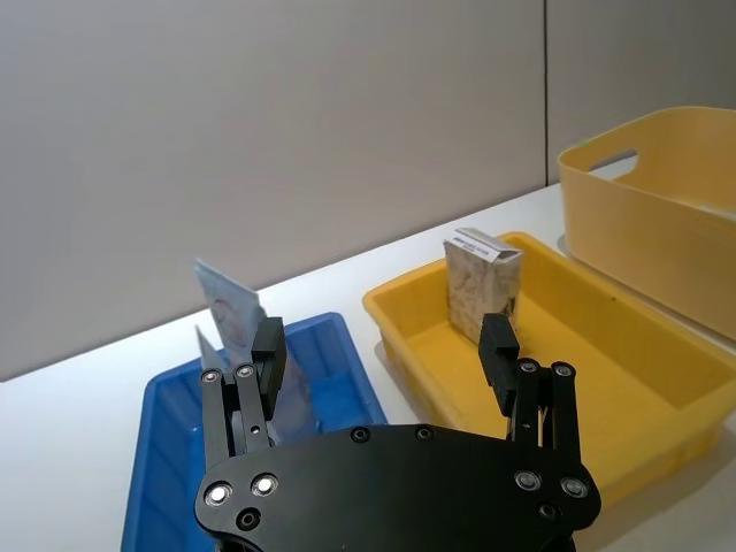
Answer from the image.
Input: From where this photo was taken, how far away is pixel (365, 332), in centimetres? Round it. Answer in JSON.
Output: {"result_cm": 50}
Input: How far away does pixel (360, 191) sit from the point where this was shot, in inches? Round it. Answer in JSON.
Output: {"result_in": 23}
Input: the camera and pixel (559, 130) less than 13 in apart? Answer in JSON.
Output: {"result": false}
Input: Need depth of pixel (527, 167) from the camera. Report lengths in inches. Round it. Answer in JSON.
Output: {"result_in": 27}
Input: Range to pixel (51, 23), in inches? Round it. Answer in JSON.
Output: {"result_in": 15}
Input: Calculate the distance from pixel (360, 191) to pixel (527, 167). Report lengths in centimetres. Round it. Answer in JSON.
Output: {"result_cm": 28}
